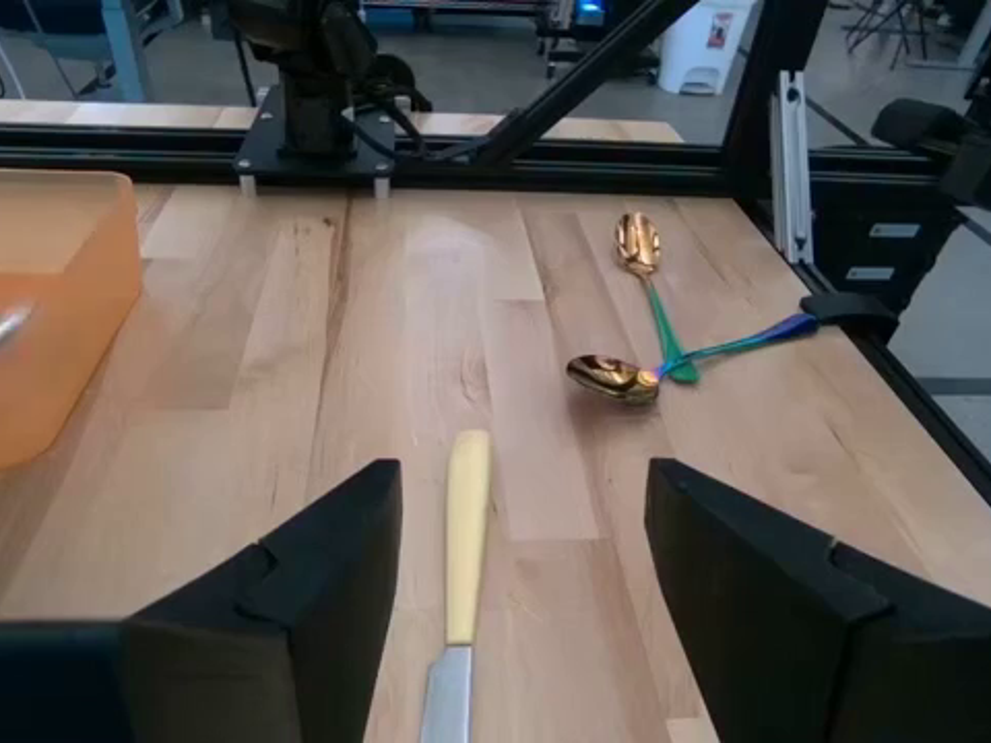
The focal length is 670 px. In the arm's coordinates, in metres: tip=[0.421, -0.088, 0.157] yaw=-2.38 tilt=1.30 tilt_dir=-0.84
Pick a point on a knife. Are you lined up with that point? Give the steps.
Knife: pixel (465, 541)
Spot straight below the gripper: below the picture
Error right in the picture ~ 0.001 m
Error up in the picture ~ 0.111 m
Picture right, in the arm's axes = (cos(yaw), sin(yaw)) = (cos(-2.38), sin(-2.38)) = (-0.724, -0.690)
Picture up, in the arm's axes = (-sin(yaw), cos(yaw)) = (0.690, -0.724)
Move = error right * picture right + error up * picture up = 0.001 * (-0.724, -0.690) + 0.111 * (0.690, -0.724) = (0.076, -0.081) m
Target = tip + move = (0.421, -0.088) + (0.076, -0.081) = (0.497, -0.169) m
Distance to move = sqrt(0.076**2 + (-0.081)**2) = 0.111 m
Lined up (within 0.02 m)? 0.111 >= 0.02, so no
